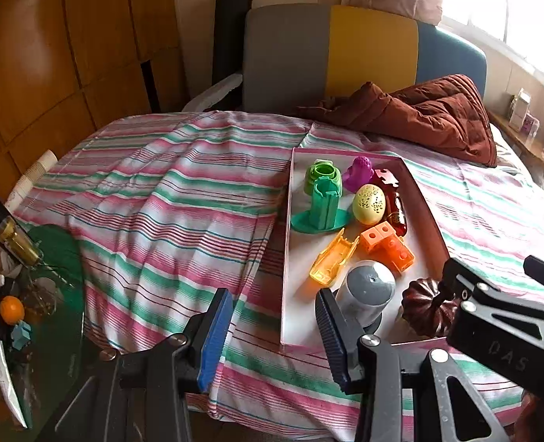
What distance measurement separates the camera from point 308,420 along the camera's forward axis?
151mm

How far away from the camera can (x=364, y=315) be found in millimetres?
163

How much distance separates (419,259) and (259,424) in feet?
0.818

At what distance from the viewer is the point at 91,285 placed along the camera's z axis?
23.8cm

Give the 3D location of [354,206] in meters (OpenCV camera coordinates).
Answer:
(0.101, -0.018, 0.284)

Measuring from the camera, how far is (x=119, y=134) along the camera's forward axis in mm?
563

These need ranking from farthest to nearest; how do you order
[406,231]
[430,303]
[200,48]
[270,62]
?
[200,48]
[270,62]
[406,231]
[430,303]

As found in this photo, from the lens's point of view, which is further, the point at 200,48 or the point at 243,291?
the point at 200,48

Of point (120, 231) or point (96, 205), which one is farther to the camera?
point (96, 205)

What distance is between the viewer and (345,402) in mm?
158

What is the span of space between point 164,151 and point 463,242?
0.563 meters

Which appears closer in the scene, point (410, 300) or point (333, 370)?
point (333, 370)

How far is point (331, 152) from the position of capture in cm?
36.5

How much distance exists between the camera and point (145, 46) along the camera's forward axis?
842mm

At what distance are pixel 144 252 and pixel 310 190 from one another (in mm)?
226

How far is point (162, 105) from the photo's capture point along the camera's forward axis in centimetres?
112.1

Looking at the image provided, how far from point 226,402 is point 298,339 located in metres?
0.089

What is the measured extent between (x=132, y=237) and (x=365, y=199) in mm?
308

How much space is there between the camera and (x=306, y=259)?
0.848 ft

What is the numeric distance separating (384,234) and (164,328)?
255 mm

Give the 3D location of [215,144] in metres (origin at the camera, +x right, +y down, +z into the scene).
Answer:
(-0.111, -0.153, 0.453)

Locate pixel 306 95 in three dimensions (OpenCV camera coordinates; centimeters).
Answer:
(14.8, -54.4, 93.6)

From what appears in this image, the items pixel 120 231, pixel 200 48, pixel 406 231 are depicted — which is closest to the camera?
pixel 406 231
